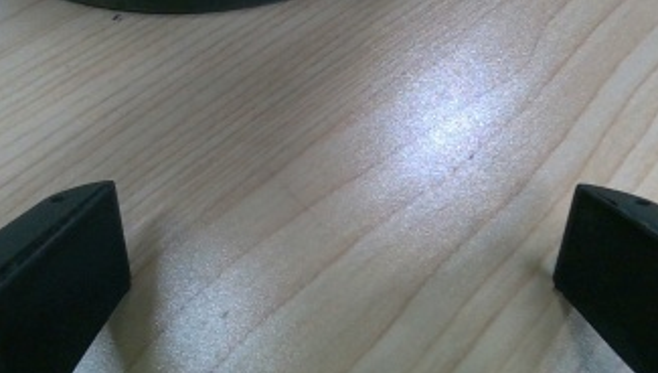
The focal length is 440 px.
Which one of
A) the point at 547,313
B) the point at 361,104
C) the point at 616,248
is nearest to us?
the point at 616,248

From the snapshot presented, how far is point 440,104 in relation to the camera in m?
0.12

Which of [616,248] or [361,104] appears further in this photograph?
[361,104]

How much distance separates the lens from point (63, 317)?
66mm

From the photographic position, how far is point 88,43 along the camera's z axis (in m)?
0.12

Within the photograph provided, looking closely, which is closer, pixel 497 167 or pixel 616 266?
pixel 616 266

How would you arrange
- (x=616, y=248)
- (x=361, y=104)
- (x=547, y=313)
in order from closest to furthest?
1. (x=616, y=248)
2. (x=547, y=313)
3. (x=361, y=104)

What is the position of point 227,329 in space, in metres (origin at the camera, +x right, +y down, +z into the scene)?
(-0.022, 0.031, 0.092)

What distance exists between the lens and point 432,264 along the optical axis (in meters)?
0.10

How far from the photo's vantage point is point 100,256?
2.95 inches

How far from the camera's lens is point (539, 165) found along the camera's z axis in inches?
4.42

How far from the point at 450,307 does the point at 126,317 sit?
7.1 centimetres

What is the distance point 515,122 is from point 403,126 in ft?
0.10

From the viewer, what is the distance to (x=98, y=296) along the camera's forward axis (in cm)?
7.5

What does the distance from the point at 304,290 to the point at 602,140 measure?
0.09 m

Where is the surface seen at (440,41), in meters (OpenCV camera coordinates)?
(0.032, -0.041, 0.128)

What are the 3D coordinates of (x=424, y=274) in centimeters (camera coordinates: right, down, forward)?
(2.1, 2.0, 9.9)

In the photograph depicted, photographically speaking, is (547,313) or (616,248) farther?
(547,313)

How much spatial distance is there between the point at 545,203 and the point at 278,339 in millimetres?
71

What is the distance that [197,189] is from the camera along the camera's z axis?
10.6cm

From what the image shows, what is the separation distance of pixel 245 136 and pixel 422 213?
48mm

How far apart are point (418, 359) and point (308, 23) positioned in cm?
9.5

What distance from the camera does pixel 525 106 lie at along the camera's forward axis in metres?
0.12
